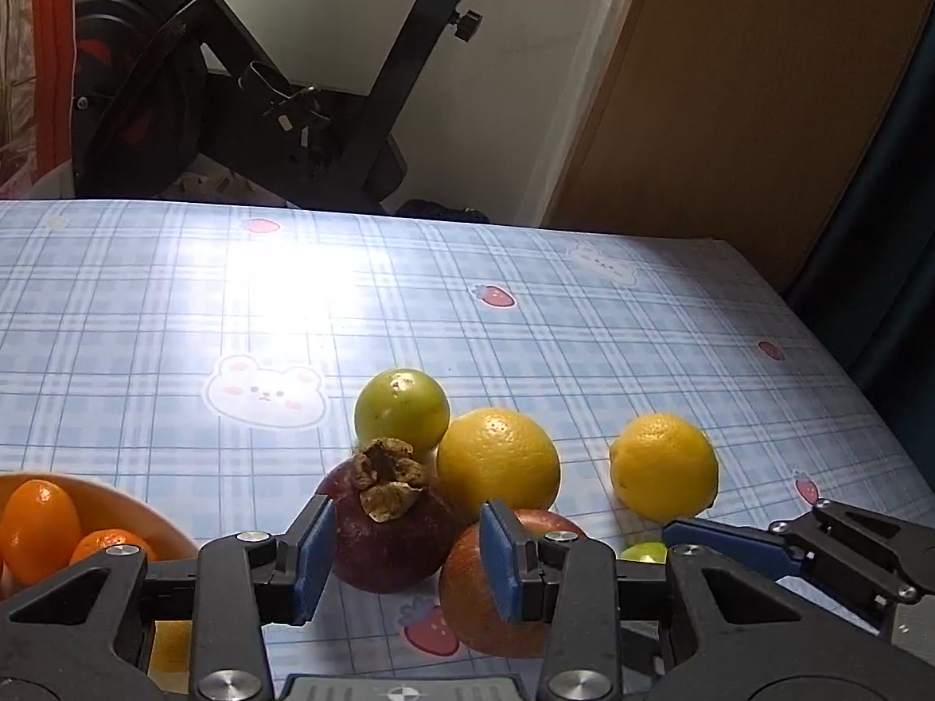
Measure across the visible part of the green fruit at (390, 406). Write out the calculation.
True size ≈ 4.5 cm
Endpoints: (357, 401), (449, 417)
Size in the image = √((449 − 357)² + (417 − 401)²) = 93 px
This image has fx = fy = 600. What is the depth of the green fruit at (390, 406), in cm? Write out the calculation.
Distance from the camera = focal length × true size ÷ size in the image = 600 × 4.5 ÷ 93 = 29.0 cm
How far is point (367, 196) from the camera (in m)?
1.058
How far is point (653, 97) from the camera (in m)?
0.538
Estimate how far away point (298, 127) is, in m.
0.783
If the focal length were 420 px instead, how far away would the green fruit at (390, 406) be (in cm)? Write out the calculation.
Distance from the camera = focal length × true size ÷ size in the image = 420 × 4.5 ÷ 93 = 20.3 cm
